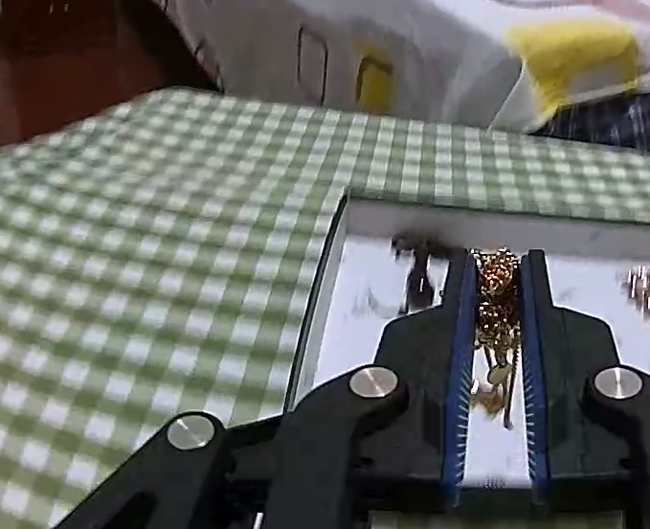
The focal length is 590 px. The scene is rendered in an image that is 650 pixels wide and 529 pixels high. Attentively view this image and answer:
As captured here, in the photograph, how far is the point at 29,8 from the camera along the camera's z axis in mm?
1781

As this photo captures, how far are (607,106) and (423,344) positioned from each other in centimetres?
68.0

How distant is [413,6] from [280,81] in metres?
0.41

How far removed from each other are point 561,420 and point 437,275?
0.31m

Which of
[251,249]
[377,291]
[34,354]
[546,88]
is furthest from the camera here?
[546,88]

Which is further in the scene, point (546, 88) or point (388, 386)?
point (546, 88)

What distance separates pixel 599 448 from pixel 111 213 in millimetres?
411

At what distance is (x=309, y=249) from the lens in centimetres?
40.5

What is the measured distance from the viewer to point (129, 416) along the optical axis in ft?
0.97

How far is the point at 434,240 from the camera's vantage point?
0.40 metres

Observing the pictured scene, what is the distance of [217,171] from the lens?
19.52 inches

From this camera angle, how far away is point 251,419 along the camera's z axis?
0.981 feet

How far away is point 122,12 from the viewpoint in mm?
2224

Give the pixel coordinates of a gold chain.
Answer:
[497, 306]

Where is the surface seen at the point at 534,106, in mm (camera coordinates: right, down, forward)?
(213, -159, 559)

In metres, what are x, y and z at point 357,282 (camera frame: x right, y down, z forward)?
(0.020, 0.011, 0.378)

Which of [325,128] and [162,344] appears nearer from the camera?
[162,344]

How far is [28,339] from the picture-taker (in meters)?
0.33
